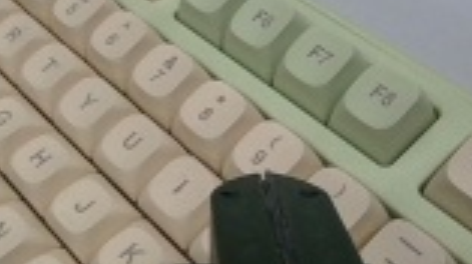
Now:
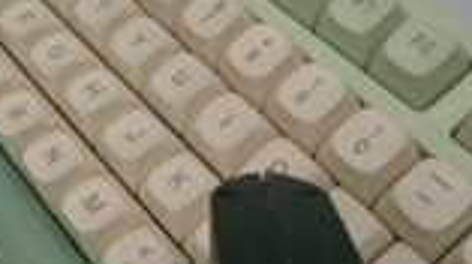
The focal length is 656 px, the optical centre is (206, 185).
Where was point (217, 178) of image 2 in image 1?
[173, 247]
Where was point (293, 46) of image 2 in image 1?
[248, 103]
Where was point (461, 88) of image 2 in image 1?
[426, 140]
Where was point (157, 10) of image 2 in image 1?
[107, 69]
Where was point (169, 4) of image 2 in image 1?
[118, 62]
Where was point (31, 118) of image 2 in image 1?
out of view
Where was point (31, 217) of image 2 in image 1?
out of view
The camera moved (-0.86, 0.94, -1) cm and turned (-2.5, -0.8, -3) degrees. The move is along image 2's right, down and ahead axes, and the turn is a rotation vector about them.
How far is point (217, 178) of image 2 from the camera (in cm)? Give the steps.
Match in image 1: (173, 247)
Lens distortion: small
Corrected for the turn = (173, 247) rotated by (2.5, 0.8, 3) degrees = (180, 217)
Parallax in y = 217 - 178 = 39 px
Pixels from centre = 217 - 185 = 32 px
Depth = (focal length * move down - pixels from centre * move ahead) / parallax = (656 * 0.94 - 32 * (-1)) / 39 = (616.64 - (-32)) / 39 = 648.64 / 39 = 16.6 cm
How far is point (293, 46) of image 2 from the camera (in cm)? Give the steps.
Match in image 1: (248, 103)
Lens distortion: small
Corrected for the turn = (248, 103) rotated by (2.5, 0.8, 3) degrees = (263, 76)
Parallax in x = 263 - 293 = -30 px
Pixels from centre = 263 - 206 = 57 px
Depth = (focal length * move right - pixels from centre * move ahead) / parallax = (656 * (-0.86) - 57 * (-1)) / (-30) = (-564.16 - (-57)) / (-30) = -507.16 / (-30) = 16.9 cm
